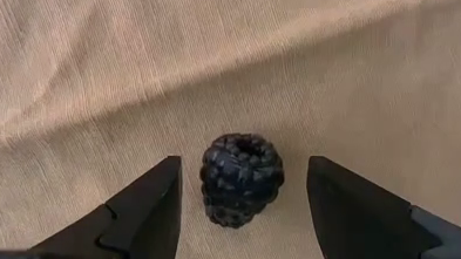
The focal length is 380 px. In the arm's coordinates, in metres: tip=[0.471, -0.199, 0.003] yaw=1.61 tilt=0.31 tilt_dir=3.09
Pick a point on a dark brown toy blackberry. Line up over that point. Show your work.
Dark brown toy blackberry: pixel (241, 181)
Where the gripper would land: (252, 176)
Gap right in the picture: about -0.004 m
Gap up in the picture: about 0.000 m
Picture right, in the arm's axes = (cos(yaw), sin(yaw)) = (cos(1.61), sin(1.61)) = (-0.039, 0.999)
Picture up, in the arm's axes = (-sin(yaw), cos(yaw)) = (-0.999, -0.039)
Move = gap right * picture right + gap up * picture up = -0.004 * (-0.039, 0.999) + 0.000 * (-0.999, -0.039) = (0.000, -0.004) m
Goal = tip + move = (0.471, -0.199) + (0.000, -0.004) = (0.471, -0.203) m
Distance to move = sqrt(0.000^2 + (-0.004)^2) = 0.004 m
Lined up before moving (within 0.02 m)? 0.004 < 0.02, so yes
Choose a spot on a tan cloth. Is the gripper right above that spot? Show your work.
Tan cloth: pixel (192, 13)
Where the gripper would land: (252, 176)
Gap right in the picture: about -0.017 m
Gap up in the picture: about 0.047 m
Picture right, in the arm's axes = (cos(yaw), sin(yaw)) = (cos(1.61), sin(1.61)) = (-0.039, 0.999)
Picture up, in the arm's axes = (-sin(yaw), cos(yaw)) = (-0.999, -0.039)
Move = gap right * picture right + gap up * picture up = -0.017 * (-0.039, 0.999) + 0.047 * (-0.999, -0.039) = (-0.046, -0.019) m
Goal = tip + move = (0.471, -0.199) + (-0.046, -0.019) = (0.425, -0.218) m
Distance to move = sqrt((-0.046)^2 + (-0.019)^2) = 0.050 m
Lined up (within 0.02 m)? 0.050 >= 0.02, so no
